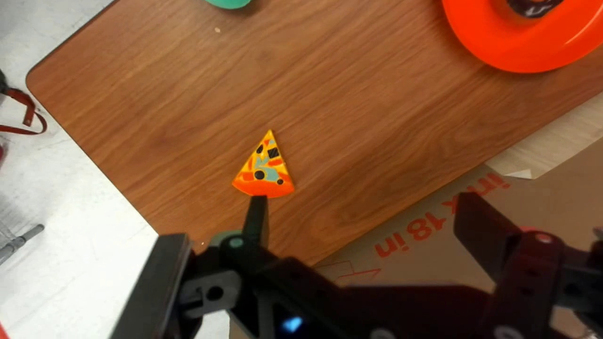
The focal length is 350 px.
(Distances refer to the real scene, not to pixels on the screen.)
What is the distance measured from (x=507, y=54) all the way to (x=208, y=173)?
0.317 m

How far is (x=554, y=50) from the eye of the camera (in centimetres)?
32.7

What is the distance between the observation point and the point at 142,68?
1.104 feet

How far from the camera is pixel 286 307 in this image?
89 millimetres

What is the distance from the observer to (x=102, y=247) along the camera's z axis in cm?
116.4

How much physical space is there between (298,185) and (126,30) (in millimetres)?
225

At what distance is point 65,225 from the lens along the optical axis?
1.130 m

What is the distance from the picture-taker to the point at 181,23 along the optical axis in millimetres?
326

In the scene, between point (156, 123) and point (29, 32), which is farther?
point (29, 32)

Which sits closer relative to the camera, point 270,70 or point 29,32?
point 270,70

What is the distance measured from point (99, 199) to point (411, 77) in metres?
1.096

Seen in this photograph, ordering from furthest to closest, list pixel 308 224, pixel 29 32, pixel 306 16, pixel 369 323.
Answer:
pixel 29 32, pixel 308 224, pixel 306 16, pixel 369 323

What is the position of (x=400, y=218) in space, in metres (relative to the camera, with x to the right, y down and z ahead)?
(0.109, 0.053, 0.384)

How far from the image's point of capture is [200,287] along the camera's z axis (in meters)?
0.108

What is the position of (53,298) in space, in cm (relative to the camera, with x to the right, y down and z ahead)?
(-87.5, 44.9, 121.8)

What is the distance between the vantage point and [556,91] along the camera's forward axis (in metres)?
0.350

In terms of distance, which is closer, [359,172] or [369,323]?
[369,323]

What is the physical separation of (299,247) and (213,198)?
0.364 feet

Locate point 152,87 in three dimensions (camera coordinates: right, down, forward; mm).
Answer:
(-148, -83, 342)

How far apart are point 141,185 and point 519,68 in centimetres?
39.7

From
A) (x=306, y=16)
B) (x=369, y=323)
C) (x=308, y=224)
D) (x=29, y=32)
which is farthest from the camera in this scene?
(x=29, y=32)

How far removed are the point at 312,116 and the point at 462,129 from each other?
0.156 m

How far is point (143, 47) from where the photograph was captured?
1.087ft
